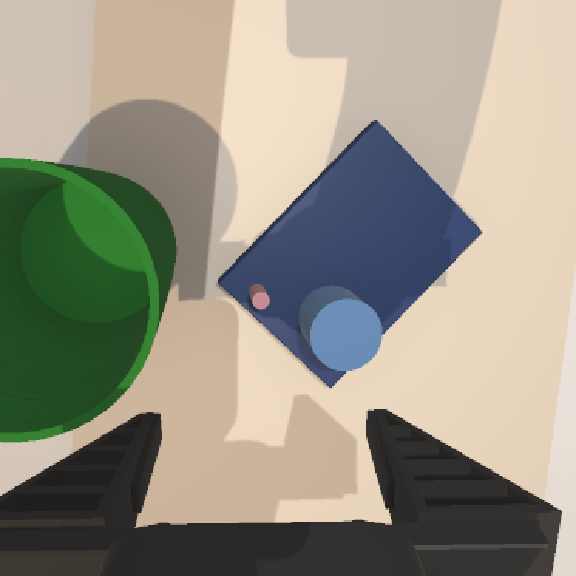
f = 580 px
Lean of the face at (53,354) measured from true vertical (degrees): 1
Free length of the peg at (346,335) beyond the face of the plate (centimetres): 3
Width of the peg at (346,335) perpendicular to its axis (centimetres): 3
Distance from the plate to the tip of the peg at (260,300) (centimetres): 2
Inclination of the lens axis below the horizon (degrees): 77
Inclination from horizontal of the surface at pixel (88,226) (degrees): 0
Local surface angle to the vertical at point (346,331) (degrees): 90
